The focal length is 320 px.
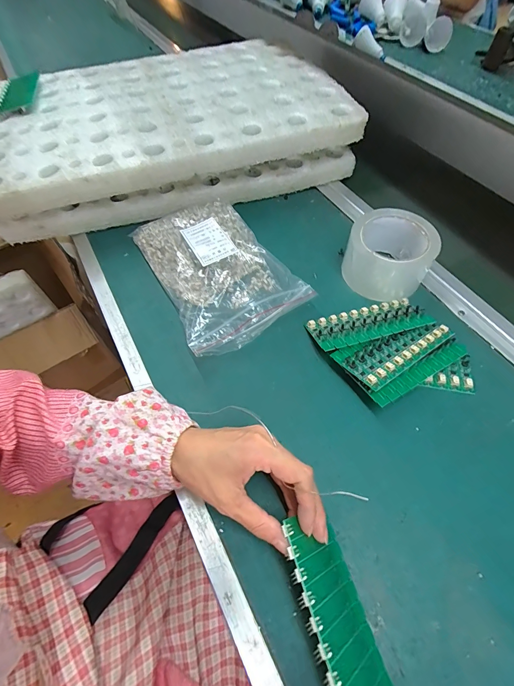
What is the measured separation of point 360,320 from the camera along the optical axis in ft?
1.25

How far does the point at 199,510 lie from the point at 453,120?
64.9 centimetres

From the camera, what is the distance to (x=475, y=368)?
0.36 meters

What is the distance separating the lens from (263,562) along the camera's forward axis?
0.870 ft

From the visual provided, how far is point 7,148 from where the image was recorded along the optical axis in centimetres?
45.2

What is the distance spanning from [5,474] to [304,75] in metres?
0.72

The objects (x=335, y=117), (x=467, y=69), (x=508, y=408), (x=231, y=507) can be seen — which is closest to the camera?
(x=231, y=507)

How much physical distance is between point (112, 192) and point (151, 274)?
0.426 ft

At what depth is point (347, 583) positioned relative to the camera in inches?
9.88

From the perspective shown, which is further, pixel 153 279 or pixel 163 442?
pixel 153 279

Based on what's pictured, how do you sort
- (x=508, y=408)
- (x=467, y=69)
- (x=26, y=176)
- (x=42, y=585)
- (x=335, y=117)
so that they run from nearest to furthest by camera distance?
(x=42, y=585)
(x=508, y=408)
(x=26, y=176)
(x=335, y=117)
(x=467, y=69)

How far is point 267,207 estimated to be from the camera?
20.46 inches

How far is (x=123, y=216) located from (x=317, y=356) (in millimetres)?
360

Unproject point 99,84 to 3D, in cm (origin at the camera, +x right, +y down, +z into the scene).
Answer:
(-29.3, -48.1, 59.4)

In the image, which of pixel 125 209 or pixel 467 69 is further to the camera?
pixel 467 69

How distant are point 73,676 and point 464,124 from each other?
808 mm

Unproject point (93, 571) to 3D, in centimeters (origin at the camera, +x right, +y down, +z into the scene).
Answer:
(-17.6, 24.6, 34.6)

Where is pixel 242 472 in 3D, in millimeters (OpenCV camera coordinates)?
(-11, 100, 246)

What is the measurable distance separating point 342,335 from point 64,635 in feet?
1.25

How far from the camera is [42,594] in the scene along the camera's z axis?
286 millimetres

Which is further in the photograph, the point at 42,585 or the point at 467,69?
the point at 467,69

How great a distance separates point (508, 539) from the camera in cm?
27.8

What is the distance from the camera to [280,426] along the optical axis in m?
0.33
